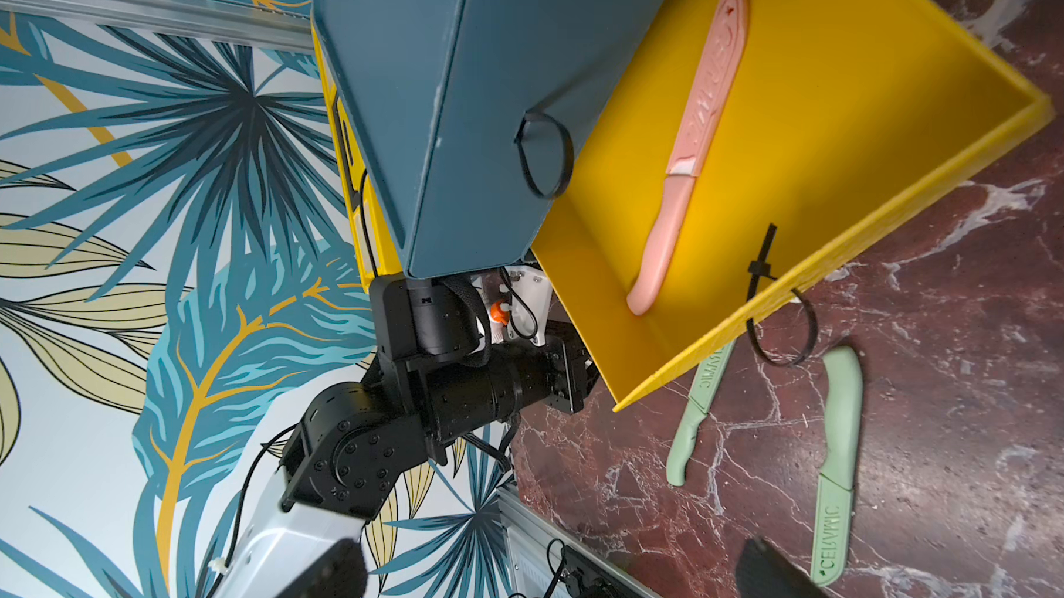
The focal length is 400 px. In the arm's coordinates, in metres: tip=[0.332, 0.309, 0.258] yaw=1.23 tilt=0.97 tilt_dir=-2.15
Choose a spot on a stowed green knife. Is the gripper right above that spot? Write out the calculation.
Stowed green knife: pixel (844, 371)
Going straight down, the gripper lands at: (892, 360)
Offset right in the picture ≈ -0.019 m
Offset up in the picture ≈ -0.010 m
Picture right, in the arm's axes = (cos(yaw), sin(yaw)) = (cos(1.23), sin(1.23)) = (0.334, 0.942)
Picture up, in the arm's axes = (-sin(yaw), cos(yaw)) = (-0.942, 0.334)
Move = offset right × picture right + offset up × picture up = -0.019 × (0.334, 0.942) + (-0.010) × (-0.942, 0.334) = (0.003, -0.021) m
Target = tip + move = (0.332, 0.309) + (0.003, -0.021) = (0.335, 0.288) m
Distance to move = √(0.003² + (-0.021)²) = 0.021 m
Lined up (within 0.02 m)? 0.021 ≥ 0.02, so no
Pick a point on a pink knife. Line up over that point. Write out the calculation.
Pink knife: pixel (722, 51)
Going straight down, the gripper lands at: (892, 360)
Offset right in the picture ≈ -0.067 m
Offset up in the picture ≈ 0.147 m
Picture right, in the arm's axes = (cos(yaw), sin(yaw)) = (cos(1.23), sin(1.23)) = (0.334, 0.942)
Picture up, in the arm's axes = (-sin(yaw), cos(yaw)) = (-0.942, 0.334)
Move = offset right × picture right + offset up × picture up = -0.067 × (0.334, 0.942) + 0.147 × (-0.942, 0.334) = (-0.161, -0.014) m
Target = tip + move = (0.332, 0.309) + (-0.161, -0.014) = (0.171, 0.295) m
Distance to move = √((-0.161)² + (-0.014)²) = 0.162 m
Lined up before the move (within 0.02 m)? 0.162 ≥ 0.02, so no
